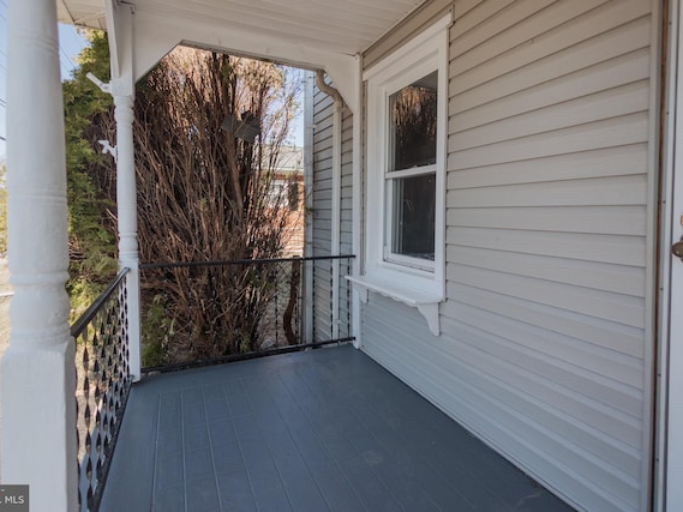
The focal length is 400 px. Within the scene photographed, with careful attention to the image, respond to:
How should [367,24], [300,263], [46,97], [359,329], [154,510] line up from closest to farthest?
[46,97] → [154,510] → [367,24] → [359,329] → [300,263]

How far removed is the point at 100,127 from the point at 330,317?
10.1 feet

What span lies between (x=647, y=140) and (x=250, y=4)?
2.40m

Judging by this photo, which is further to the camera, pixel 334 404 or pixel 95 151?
pixel 95 151

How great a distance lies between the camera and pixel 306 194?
4.61m

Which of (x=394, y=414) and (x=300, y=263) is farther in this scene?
(x=300, y=263)

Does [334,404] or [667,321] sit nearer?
[667,321]

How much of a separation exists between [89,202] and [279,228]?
190cm

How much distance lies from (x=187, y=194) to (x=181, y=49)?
148cm

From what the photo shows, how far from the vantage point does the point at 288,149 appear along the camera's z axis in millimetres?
4512

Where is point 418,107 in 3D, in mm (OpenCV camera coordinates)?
(549, -1070, 2879)

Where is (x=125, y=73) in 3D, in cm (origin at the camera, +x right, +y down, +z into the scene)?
(-146, -123, 265)

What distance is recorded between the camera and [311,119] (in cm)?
471

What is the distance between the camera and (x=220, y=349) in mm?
4105

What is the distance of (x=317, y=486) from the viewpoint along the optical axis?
1806 mm

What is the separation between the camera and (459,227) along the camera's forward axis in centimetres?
235

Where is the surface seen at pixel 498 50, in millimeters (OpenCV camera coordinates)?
(789, -1033, 2026)

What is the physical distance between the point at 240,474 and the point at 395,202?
7.21 feet

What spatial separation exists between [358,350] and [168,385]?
1593mm

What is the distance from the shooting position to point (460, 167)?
2312 millimetres

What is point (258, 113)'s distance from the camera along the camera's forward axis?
13.8ft

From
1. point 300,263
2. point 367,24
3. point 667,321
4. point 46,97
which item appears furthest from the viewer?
point 300,263

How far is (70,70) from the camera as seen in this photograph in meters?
3.83
